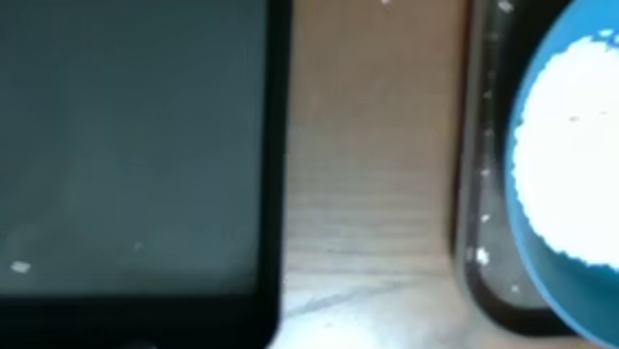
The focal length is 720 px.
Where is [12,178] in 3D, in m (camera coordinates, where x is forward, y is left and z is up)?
(0.327, 0.123, -0.001)

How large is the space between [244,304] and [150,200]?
0.06m

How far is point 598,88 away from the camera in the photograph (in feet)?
1.09

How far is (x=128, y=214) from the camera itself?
334mm

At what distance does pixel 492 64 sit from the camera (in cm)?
33.0

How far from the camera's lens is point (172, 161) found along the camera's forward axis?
33.0 cm

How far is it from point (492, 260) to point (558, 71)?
0.327 ft

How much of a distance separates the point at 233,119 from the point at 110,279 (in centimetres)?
8.9

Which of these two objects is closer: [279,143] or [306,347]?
[279,143]

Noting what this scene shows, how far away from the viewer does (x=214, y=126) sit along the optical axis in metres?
0.33

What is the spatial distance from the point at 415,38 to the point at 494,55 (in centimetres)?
3.9

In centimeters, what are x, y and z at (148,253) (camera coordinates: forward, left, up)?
(33.8, 7.0, -3.4)

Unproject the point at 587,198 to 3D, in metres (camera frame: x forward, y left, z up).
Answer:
(0.345, -0.140, -0.013)

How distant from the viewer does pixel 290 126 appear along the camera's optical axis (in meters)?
0.33

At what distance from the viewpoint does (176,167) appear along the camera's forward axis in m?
0.33

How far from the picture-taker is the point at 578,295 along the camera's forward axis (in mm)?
334

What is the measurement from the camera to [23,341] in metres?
0.33

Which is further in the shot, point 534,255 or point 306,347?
point 306,347

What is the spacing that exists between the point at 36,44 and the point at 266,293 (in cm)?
14.5

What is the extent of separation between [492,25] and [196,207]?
0.16 metres
